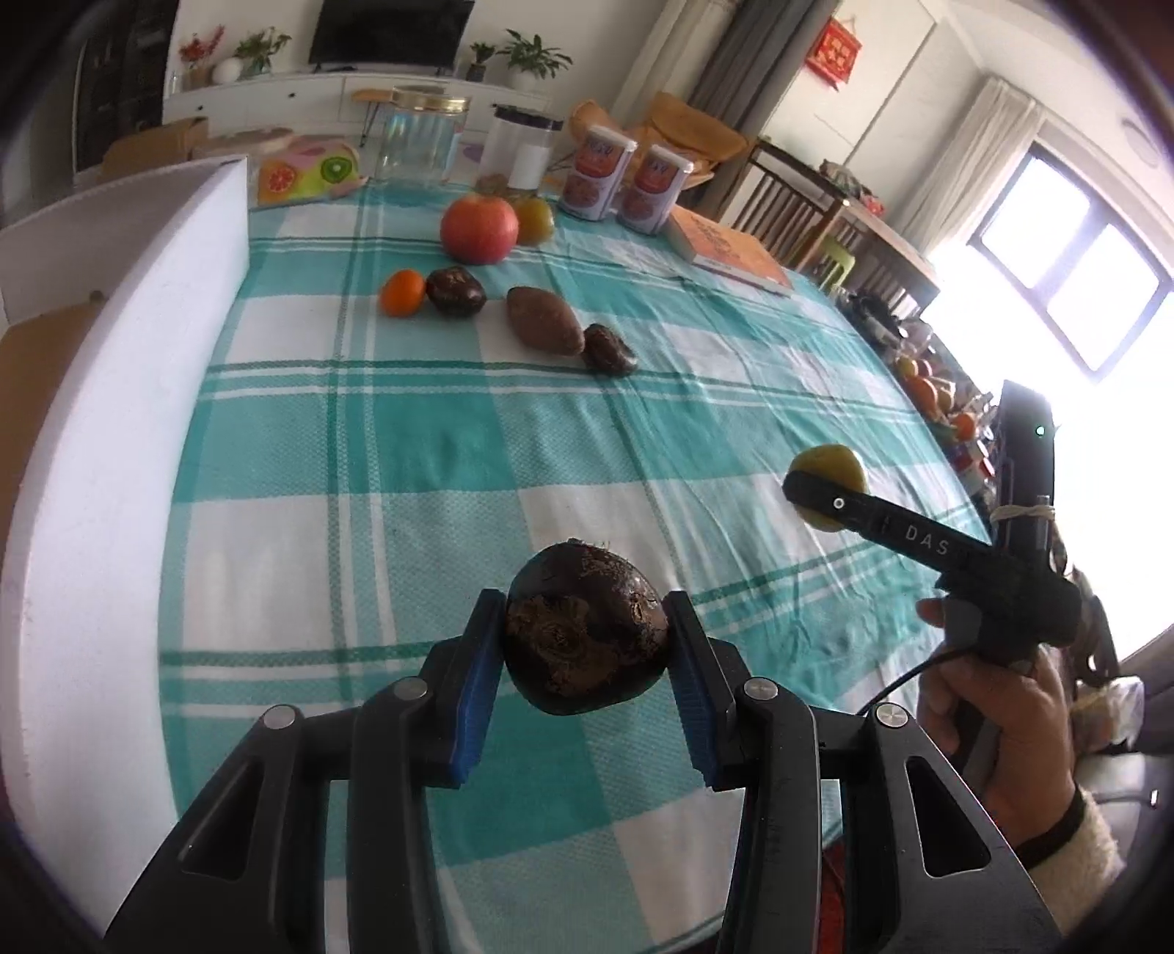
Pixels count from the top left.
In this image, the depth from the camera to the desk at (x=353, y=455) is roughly 215 mm.
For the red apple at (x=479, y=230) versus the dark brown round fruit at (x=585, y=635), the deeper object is the red apple.
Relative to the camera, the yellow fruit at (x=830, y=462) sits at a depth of 227 mm.
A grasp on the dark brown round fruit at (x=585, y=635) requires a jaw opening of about 37 mm.
